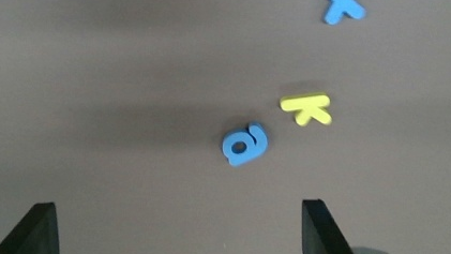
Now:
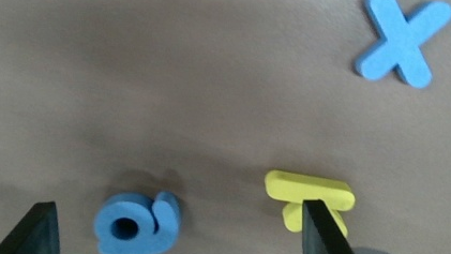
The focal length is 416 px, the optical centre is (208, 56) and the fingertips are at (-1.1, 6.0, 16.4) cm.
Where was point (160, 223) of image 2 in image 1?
[256, 138]
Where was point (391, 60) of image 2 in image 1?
[340, 10]
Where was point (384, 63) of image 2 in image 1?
[336, 13]
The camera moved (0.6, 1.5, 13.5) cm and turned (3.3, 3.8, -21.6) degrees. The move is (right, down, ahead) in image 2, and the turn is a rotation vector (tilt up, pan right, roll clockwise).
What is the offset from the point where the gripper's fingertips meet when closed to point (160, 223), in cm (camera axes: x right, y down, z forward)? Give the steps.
Same point in image 1: (256, 138)
Lens distortion: small
Without the rotation = (256, 138) rotated by (-3.3, -3.8, 21.6) degrees = (191, 169)
Disparity in y = 169 − 223 = -54 px
Pixels from centre = 169 − 56 = 113 px
Depth = (focal length × move down − pixels from centre × move ahead) / disparity = (416 × 1.5 − 113 × 13.5) / (-54) = (624 − 1525.5) / (-54) = -901.5 / (-54) = 16.7 cm
Right of the camera = (x − centre x) × depth / focal length = (160 − 208) × 16.7 / 416 = -1.9 cm
Down from the camera = (y − centre y) × depth / focal length = (223 − 56) × 16.7 / 416 = 6.7 cm
Offset = (right, down, depth) − fingertips = (-1.9, 6.7, 16.7) − (-1.1, 6.0, 16.4) = (-0.8, 0.7, 0.3) cm
Between the fingers? yes
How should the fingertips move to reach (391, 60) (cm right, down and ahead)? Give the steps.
Same point in image 1: (340, 10)
Lens distortion: small
Without the rotation = (340, 10) rotated by (-3.3, -3.8, 21.6) degrees = (314, 80)
Disparity in x = 314 − 391 = -77 px
Pixels from centre = 314 − 208 = 106 px
Depth = (focal length × move right − pixels from centre × move ahead) / disparity = (416 × 0.6 − 106 × 13.5) / (-77) = (249.6 − 1431) / (-77) = -1181.4 / (-77) = 15.3 cm
Right of the camera = (x − centre x) × depth / focal length = (391 − 208) × 15.3 / 416 = 6.7 cm
Down from the camera = (y − centre y) × depth / focal length = (60 − 56) × 15.3 / 416 = 0.1 cm
Offset = (right, down, depth) − fingertips = (6.7, 0.1, 15.3) − (-1.1, 6.0, 16.4) = (7.8, -5.9, -1.1) cm
Between the fingers? no
